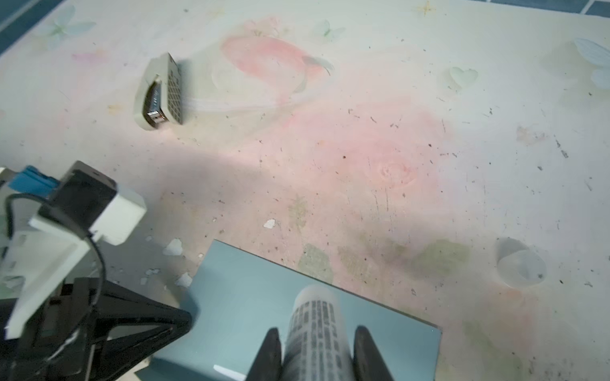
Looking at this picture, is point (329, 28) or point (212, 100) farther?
point (329, 28)

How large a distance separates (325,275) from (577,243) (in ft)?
0.749

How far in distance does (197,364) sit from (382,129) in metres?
0.284

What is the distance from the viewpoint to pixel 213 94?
372 millimetres

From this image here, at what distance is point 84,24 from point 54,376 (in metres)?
0.555

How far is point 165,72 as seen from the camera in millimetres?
357

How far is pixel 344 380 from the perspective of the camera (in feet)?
0.228

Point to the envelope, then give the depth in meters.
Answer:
[256, 310], 0.246 meters

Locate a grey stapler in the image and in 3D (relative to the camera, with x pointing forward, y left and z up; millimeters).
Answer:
(161, 93), at (350, 182, 115)

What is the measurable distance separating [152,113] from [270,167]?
165 mm

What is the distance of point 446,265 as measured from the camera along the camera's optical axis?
0.792 feet

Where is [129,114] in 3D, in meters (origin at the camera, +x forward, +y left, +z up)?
(0.376, 0.237, 0.097)

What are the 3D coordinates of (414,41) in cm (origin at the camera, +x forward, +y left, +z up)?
(37.0, -15.3, 19.5)

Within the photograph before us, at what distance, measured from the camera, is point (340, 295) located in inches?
9.54

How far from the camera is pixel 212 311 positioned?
0.250m

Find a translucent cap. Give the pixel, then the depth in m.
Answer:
(521, 264), 0.233 m

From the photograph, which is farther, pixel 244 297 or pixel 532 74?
pixel 532 74

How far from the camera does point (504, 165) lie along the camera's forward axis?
27.5 centimetres

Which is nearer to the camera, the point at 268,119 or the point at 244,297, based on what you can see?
the point at 244,297

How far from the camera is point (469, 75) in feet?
1.089

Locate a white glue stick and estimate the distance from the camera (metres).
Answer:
[316, 351], 0.079 metres
